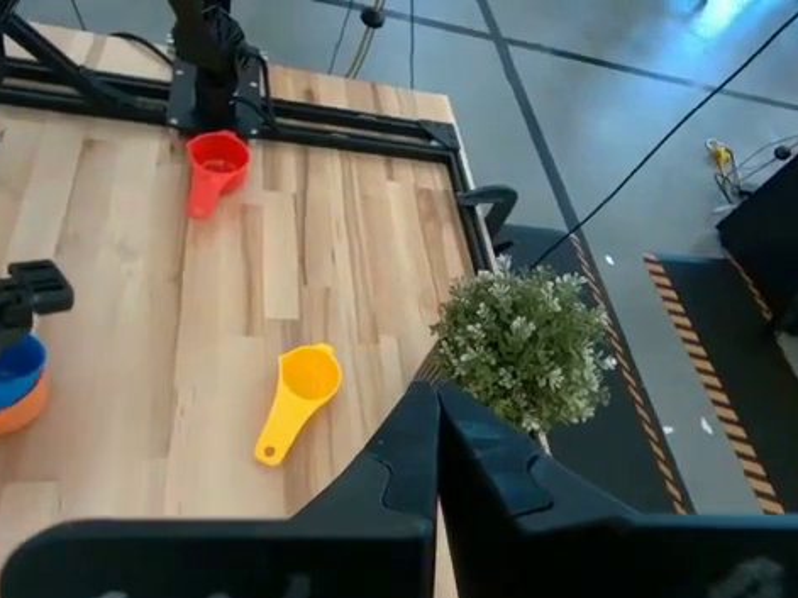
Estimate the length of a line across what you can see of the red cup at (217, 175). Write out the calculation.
Real size: about 6.9 cm
Opposite edges: (190, 175), (246, 175)
Size in pixels = 246 - 190 = 56 px
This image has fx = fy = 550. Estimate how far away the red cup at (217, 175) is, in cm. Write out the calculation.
Distance from the camera = focal length * real size / size in pixels = 550 * 6.9 / 56 = 67.8 cm
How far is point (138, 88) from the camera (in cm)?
77.5
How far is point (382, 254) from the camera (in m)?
0.755
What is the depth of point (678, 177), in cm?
278.7
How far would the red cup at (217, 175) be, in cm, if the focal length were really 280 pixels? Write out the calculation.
Distance from the camera = focal length * real size / size in pixels = 280 * 6.9 / 56 = 34.5 cm
